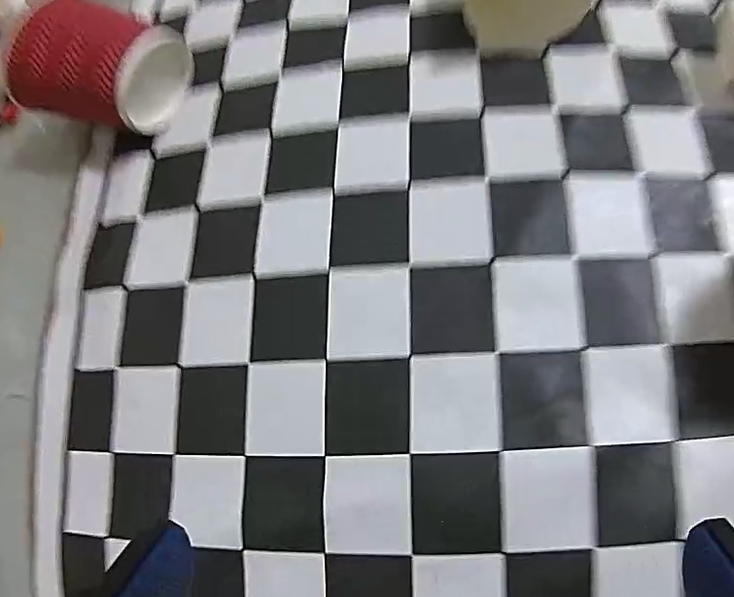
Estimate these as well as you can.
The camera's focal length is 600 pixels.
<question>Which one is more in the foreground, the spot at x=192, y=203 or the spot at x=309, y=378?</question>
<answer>the spot at x=309, y=378</answer>
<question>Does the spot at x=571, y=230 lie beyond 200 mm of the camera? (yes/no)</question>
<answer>yes</answer>
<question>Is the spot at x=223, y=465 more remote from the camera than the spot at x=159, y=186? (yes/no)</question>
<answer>no</answer>
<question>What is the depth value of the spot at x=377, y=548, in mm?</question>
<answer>237 mm</answer>
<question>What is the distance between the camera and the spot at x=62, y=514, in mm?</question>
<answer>273 mm</answer>
